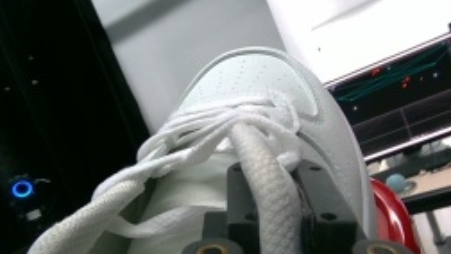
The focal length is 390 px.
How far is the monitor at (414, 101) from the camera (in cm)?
147.4
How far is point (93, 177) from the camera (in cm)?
145.8
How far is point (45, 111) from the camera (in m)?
1.37
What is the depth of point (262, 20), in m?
1.53
